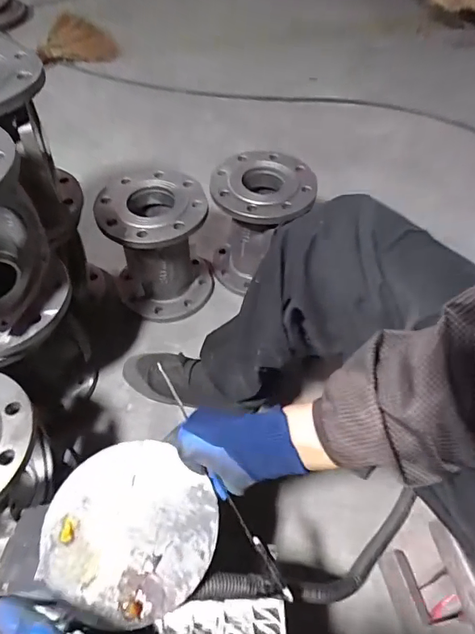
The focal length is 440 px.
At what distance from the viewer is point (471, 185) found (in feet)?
4.400

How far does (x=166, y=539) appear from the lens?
0.429 meters

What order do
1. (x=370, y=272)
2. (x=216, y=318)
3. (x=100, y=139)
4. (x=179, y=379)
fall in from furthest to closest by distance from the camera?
1. (x=100, y=139)
2. (x=216, y=318)
3. (x=179, y=379)
4. (x=370, y=272)

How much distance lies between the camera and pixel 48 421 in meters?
0.724

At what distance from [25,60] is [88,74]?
951 millimetres

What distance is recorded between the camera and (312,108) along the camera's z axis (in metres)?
1.524

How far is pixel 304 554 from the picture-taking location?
63.7 cm

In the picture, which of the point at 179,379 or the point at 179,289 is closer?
the point at 179,379

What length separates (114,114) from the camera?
132.7 centimetres

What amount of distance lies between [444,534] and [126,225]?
616mm

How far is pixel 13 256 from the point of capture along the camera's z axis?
62.8 cm

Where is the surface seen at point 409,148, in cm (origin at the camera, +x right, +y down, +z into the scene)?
(54.2, -53.1, 140.2)

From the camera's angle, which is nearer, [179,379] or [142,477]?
[142,477]

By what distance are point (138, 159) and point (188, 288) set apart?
689 mm

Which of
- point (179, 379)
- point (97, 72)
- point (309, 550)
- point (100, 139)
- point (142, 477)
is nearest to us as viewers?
point (142, 477)

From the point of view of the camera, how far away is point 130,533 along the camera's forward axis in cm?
43.2

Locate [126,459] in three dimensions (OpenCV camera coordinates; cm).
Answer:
(-12.0, 15.4, 48.0)

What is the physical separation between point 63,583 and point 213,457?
176 millimetres

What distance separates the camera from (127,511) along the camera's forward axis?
0.444 metres

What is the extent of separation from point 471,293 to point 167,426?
1.877 ft

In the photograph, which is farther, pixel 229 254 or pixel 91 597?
pixel 229 254

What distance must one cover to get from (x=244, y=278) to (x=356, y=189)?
66.1 centimetres

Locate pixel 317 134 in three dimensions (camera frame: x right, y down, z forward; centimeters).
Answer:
(26.6, -60.2, 147.1)
